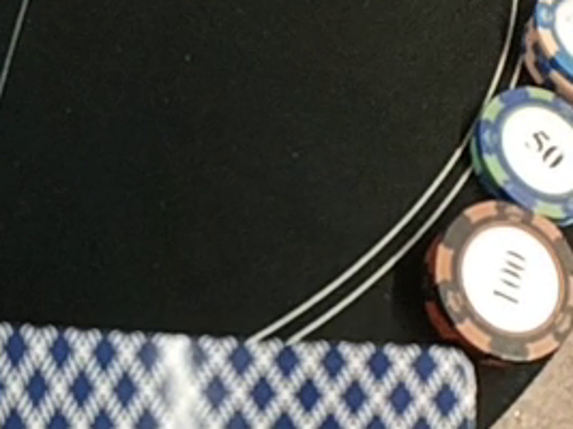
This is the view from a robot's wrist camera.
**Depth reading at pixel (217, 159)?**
Around 18.3 cm.

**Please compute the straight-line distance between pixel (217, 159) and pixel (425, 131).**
Around 5.7 cm.

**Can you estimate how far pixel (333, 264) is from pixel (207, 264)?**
Around 3.1 cm.

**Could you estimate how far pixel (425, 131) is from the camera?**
Around 19.5 cm.

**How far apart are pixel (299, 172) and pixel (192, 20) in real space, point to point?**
Around 5.4 cm.

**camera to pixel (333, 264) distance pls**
Around 17.7 cm.

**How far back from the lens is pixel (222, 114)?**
Around 18.8 cm.

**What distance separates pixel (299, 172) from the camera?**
Around 18.5 cm.

